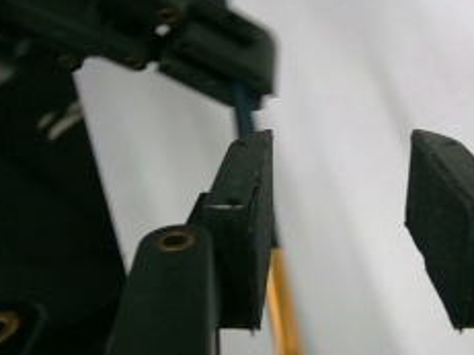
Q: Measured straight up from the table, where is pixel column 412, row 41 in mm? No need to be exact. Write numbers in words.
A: zero millimetres
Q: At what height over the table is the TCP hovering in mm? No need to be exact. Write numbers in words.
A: one hundred twenty-five millimetres
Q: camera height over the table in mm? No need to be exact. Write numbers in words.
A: two hundred thirty-seven millimetres
